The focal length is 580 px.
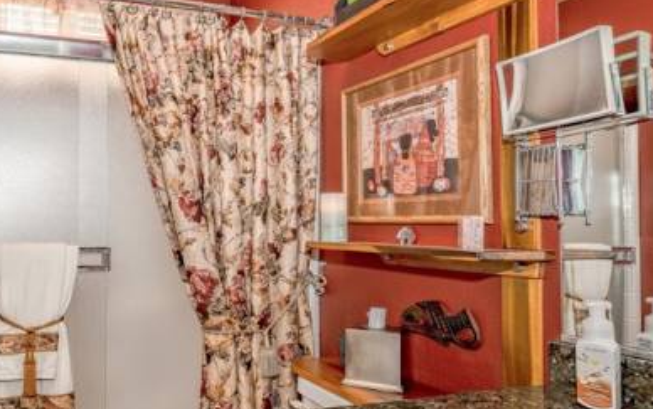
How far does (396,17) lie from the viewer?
5.09 ft

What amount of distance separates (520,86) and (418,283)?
0.59 meters

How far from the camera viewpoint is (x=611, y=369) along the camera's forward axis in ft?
3.36

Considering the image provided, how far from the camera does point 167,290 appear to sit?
6.39ft

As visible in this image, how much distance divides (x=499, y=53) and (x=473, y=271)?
1.64 ft

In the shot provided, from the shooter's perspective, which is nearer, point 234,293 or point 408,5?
point 408,5

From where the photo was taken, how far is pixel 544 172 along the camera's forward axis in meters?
1.26

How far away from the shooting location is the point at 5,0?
218 cm

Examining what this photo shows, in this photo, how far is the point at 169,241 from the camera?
1.93 metres

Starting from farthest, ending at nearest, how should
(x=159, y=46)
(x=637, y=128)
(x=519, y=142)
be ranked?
(x=159, y=46) > (x=519, y=142) > (x=637, y=128)

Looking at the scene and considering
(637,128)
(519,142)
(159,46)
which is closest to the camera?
(637,128)

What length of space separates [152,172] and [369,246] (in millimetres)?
741

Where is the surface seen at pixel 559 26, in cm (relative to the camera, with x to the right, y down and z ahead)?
(44, -34, 126)

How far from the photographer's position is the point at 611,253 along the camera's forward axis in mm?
1132

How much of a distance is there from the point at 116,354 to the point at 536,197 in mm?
1373

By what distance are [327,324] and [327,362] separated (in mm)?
193

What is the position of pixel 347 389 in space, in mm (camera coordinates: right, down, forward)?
(48, 502, 1556)

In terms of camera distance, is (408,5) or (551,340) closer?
(551,340)

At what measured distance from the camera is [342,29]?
1616 mm

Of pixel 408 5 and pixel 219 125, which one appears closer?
pixel 408 5

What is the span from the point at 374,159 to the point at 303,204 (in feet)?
1.04

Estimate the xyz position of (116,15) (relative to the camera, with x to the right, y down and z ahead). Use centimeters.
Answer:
(-67, -59, 179)

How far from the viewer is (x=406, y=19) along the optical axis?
1.58 metres
